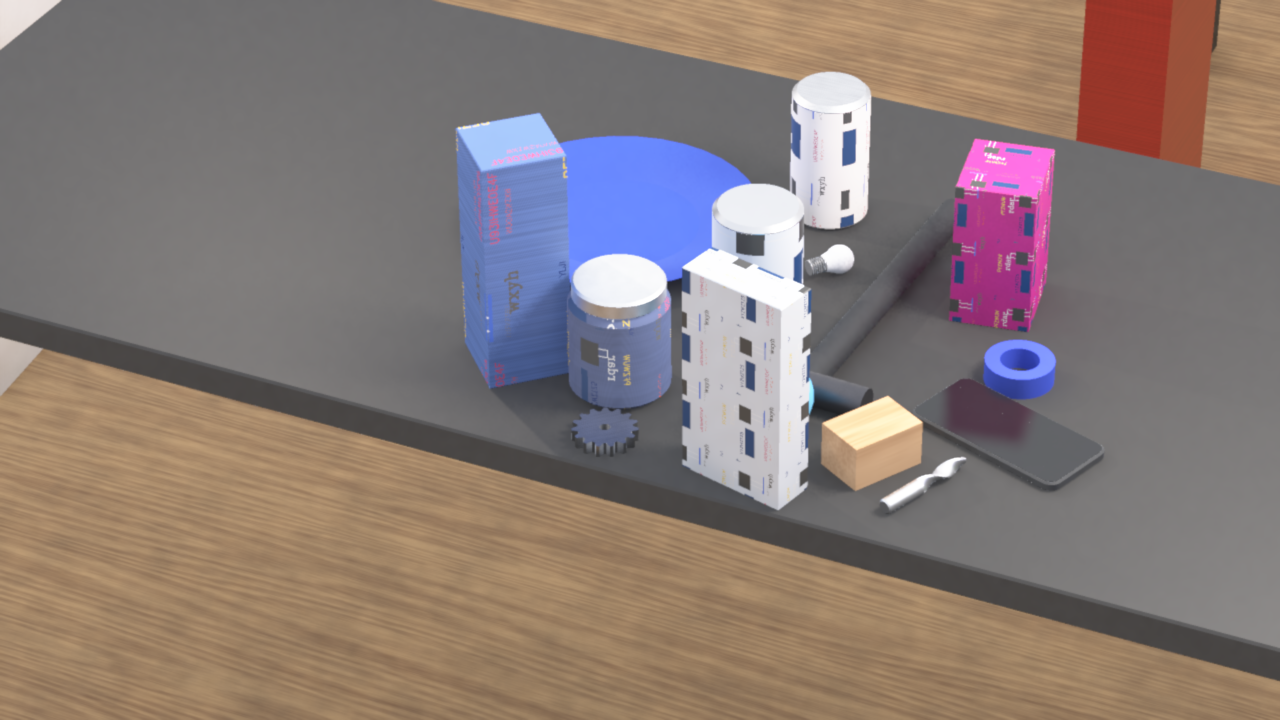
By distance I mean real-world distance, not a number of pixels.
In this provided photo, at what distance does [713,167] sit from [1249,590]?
0.695 metres

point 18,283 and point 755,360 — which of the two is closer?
point 755,360

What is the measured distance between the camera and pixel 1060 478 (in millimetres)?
2710

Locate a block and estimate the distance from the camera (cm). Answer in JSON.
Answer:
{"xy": [871, 443], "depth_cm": 269.7}

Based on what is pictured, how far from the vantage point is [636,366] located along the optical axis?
109.33 inches

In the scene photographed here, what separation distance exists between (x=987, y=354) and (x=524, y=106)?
22.67 inches

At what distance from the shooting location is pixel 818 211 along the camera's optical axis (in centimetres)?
300.7

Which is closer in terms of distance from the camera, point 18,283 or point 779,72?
point 18,283

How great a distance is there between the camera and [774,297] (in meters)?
2.603

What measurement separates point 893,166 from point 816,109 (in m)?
0.175

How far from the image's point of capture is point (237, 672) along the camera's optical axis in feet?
11.844

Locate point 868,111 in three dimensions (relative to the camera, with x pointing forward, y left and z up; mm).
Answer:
(2975, -191, 208)

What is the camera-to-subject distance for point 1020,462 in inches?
107.38

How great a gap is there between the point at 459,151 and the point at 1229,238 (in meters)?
0.683

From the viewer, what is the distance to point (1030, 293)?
2.868 metres

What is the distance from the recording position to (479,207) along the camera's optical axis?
274.4 cm

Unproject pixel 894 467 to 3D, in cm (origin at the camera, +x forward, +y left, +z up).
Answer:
(272.6, -19.5, -8.3)

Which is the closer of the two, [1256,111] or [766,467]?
[766,467]
